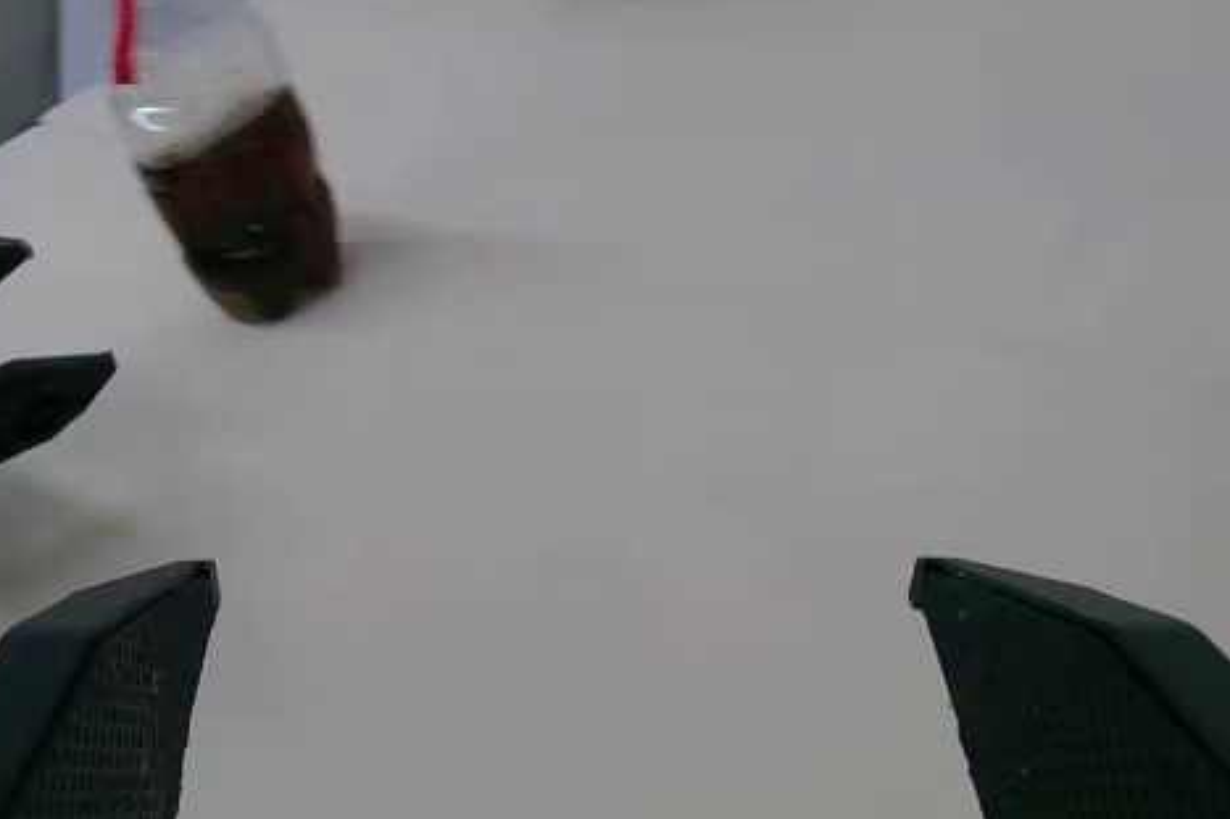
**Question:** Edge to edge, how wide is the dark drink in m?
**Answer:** 0.06

